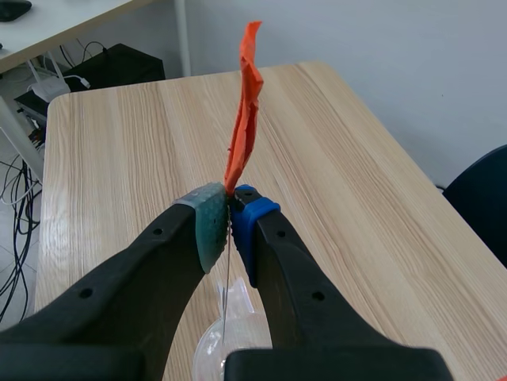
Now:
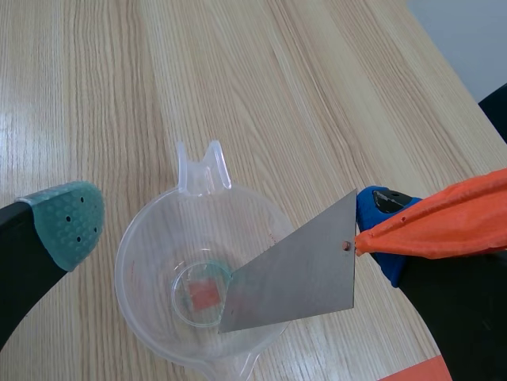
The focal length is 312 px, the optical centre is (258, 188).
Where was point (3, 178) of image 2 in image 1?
hidden
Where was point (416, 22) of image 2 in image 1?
[385, 131]
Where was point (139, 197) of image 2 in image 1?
[193, 311]
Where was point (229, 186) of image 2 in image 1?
[252, 312]
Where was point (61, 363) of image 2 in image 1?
out of view
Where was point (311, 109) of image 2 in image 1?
[308, 223]
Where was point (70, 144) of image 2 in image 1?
hidden
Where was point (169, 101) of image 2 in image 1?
hidden
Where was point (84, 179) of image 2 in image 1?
hidden
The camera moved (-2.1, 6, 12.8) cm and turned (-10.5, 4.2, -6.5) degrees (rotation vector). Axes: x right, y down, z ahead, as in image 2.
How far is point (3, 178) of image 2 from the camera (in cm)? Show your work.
In image 1: hidden, so can't triangulate
Estimated depth: about 24.4 cm
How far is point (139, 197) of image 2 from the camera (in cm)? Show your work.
In image 1: (193, 311)
Lens distortion: small
Corrected for the turn = (193, 311) rotated by (10.5, -4.2, 6.5) degrees = (163, 242)
Shift in y = 242 - 197 = 45 px
Pixels from centre = 242 - 188 = 54 px
Depth = (focal length * move down - pixels from centre * move ahead) / shift = (312 * 6 - 54 * 12.8) / 45 = (1872 - 691.2) / 45 = 1180.8 / 45 = 26.2 cm
